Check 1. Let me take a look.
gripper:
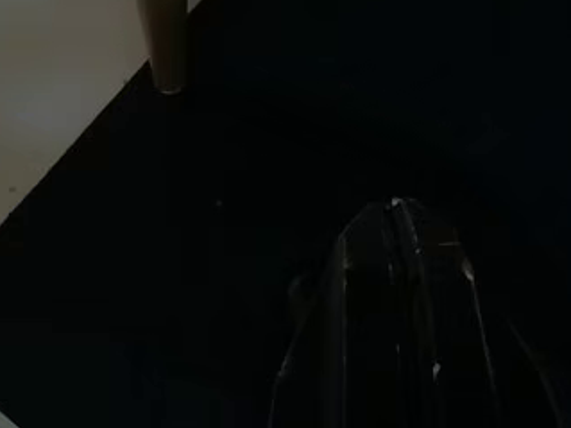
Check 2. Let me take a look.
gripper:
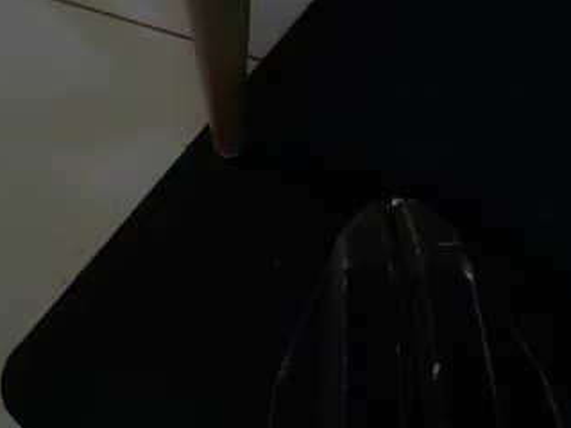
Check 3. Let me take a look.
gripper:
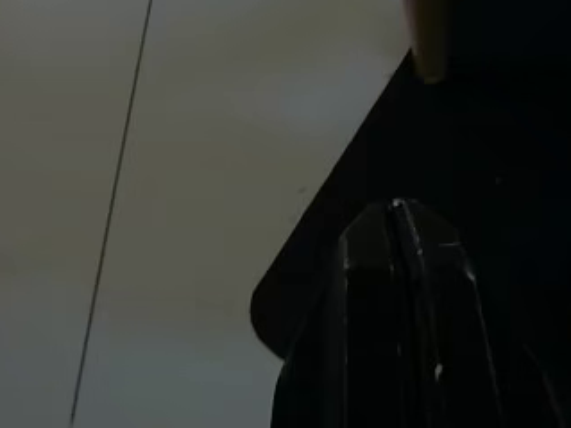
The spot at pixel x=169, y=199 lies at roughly seventy-eight centimetres from the camera.
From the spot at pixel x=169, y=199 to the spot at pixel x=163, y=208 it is one centimetre.
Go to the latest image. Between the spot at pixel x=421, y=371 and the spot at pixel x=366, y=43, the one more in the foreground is the spot at pixel x=421, y=371.
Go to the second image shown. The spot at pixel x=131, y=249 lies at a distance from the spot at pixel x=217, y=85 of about twenty-three centimetres.
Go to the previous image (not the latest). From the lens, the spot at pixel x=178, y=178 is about sixty-nine centimetres away.
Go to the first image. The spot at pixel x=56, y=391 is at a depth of sixty-five centimetres.
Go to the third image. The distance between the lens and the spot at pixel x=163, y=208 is seventy-eight centimetres.
